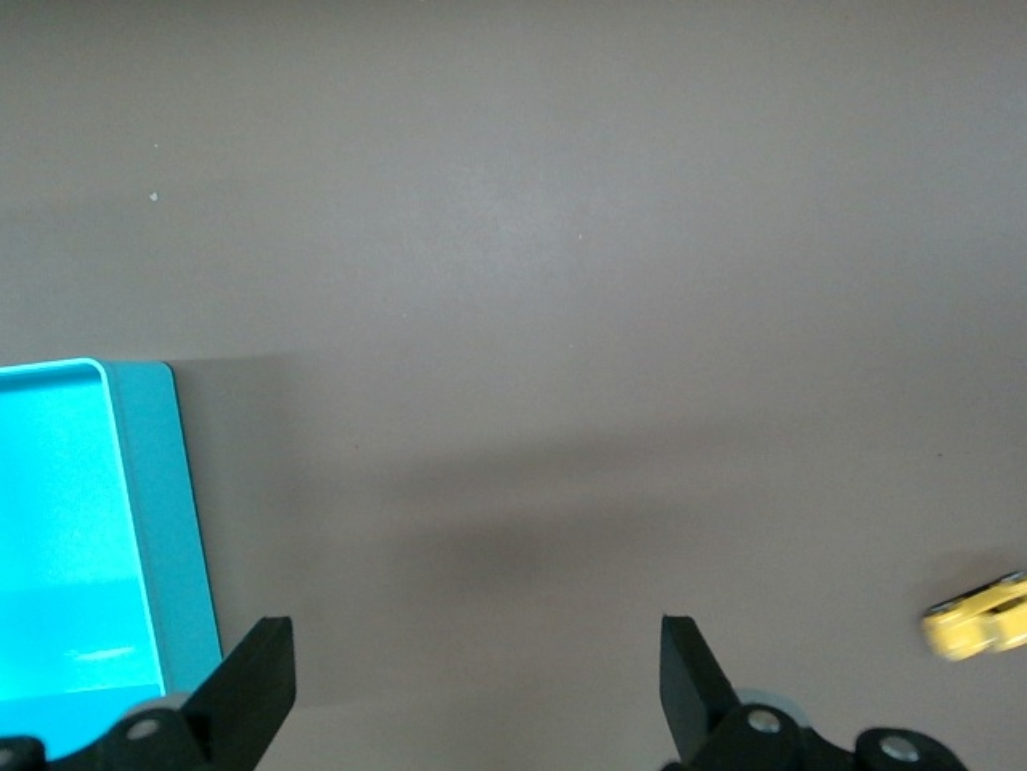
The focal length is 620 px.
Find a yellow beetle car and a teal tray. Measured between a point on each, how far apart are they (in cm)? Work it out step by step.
Yellow beetle car: pixel (982, 619), depth: about 55.9 cm
Teal tray: pixel (105, 590), depth: about 58.3 cm
Difference across the image: about 81.2 cm
Depth difference = 58.3 - 55.9 = 2.4 cm
Distance = sqrt(difference across the image^2 + depth difference^2) = sqrt(81.2^2 + 2.4^2) = 81.2 cm
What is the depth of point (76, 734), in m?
0.54
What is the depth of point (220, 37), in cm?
52.3
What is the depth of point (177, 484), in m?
0.54
